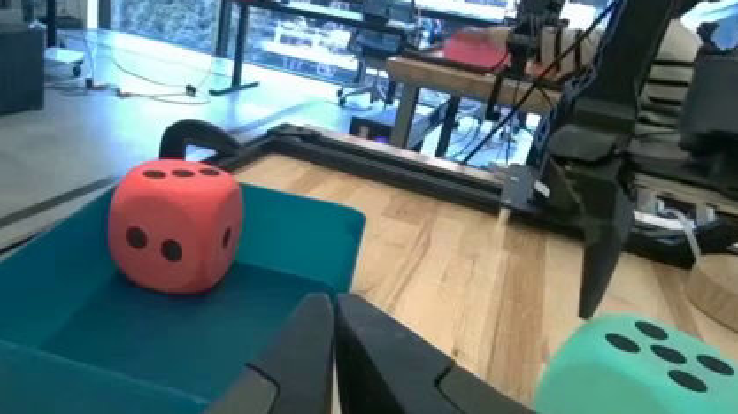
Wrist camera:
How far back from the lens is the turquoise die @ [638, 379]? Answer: 27.9 centimetres
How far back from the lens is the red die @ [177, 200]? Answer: 39.2 centimetres
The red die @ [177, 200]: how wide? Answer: 9.6 centimetres
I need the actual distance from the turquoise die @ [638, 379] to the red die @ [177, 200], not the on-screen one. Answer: 28.6 centimetres
